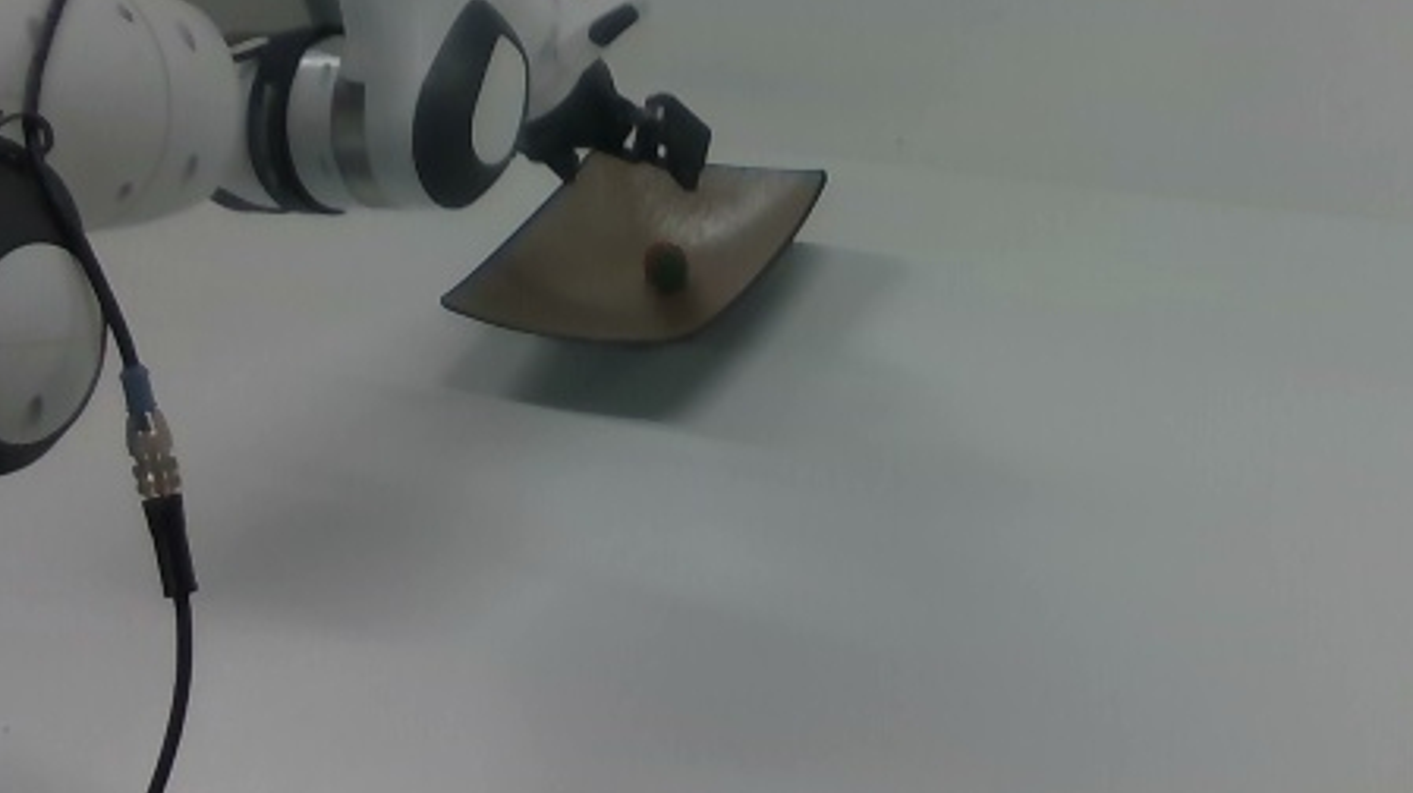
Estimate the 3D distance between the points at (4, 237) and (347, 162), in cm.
36.9
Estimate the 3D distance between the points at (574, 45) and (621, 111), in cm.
9.9
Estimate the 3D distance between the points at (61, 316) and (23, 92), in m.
0.110
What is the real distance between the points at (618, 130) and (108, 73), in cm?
48.1
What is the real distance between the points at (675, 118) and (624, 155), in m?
0.047
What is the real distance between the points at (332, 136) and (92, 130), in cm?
26.2
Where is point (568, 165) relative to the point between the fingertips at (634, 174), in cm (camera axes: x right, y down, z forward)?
-4.6, -0.7, 0.4
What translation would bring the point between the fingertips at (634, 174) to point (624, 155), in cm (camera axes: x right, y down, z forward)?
0.3, -0.9, -7.9
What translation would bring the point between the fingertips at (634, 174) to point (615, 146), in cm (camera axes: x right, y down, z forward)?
-0.3, -1.4, -8.5
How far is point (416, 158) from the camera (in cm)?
98.6
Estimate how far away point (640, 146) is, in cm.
123.0
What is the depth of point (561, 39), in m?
1.101
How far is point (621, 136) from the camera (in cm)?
120.9
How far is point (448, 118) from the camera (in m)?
0.988
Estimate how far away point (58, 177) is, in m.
0.727
